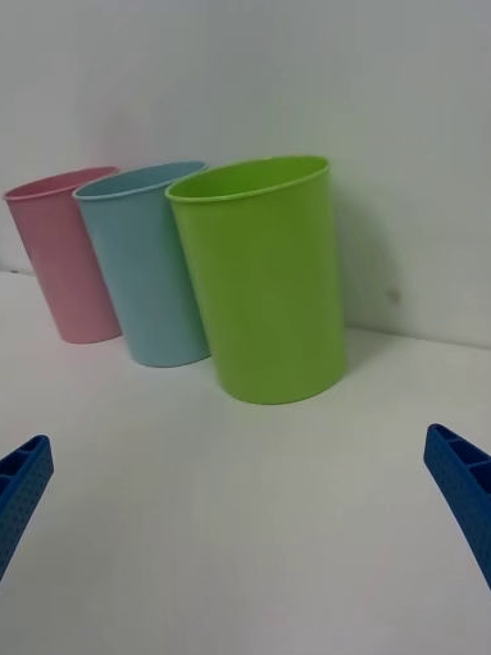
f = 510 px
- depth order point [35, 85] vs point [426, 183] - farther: Point [35, 85]
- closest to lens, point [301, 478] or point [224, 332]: Point [301, 478]
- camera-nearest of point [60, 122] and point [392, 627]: Point [392, 627]
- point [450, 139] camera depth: 46.9 cm
